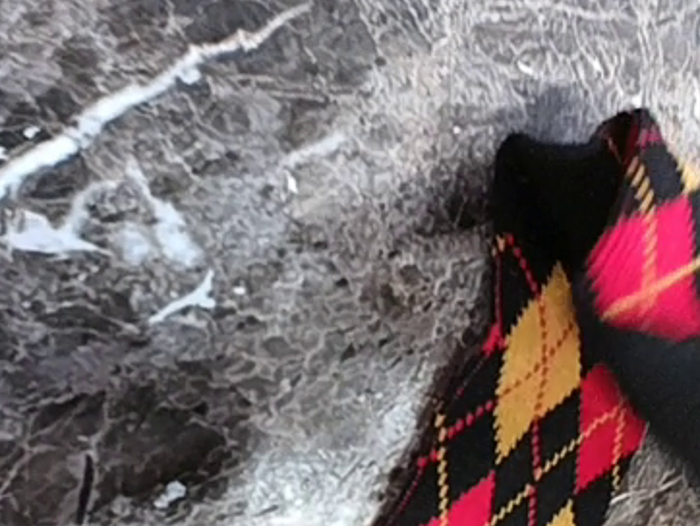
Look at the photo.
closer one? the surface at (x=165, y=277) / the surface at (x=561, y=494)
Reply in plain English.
It's the surface at (x=165, y=277).

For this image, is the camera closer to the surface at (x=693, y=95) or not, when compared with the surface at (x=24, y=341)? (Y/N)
N

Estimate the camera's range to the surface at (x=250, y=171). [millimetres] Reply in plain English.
About 156 millimeters from the camera.

